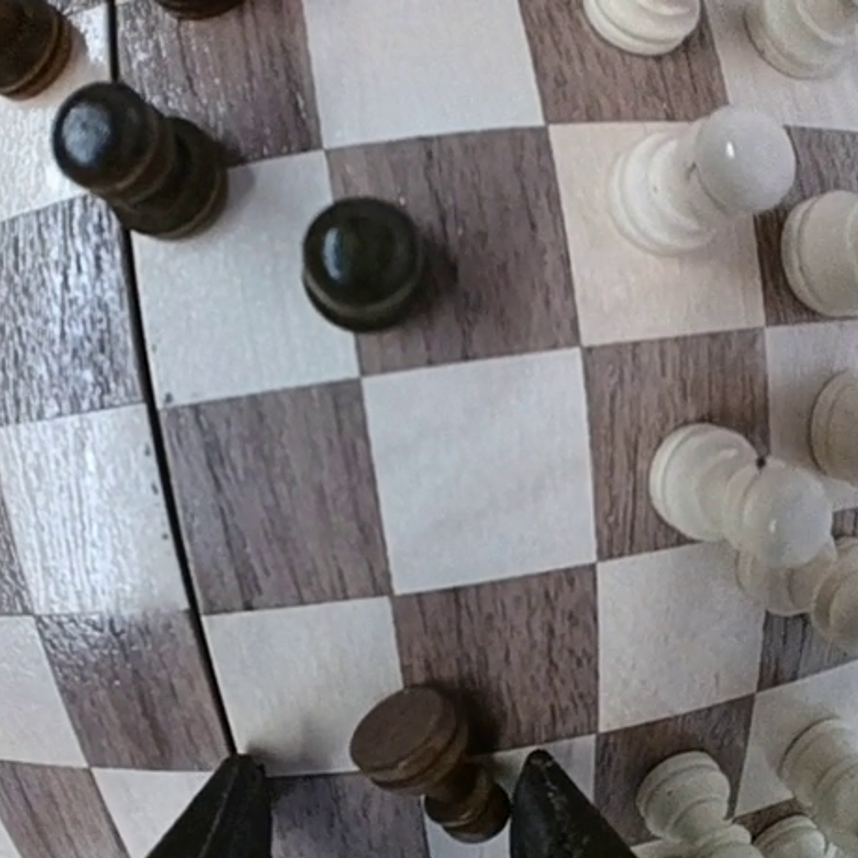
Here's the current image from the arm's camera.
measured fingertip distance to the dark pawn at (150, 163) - 93 millimetres
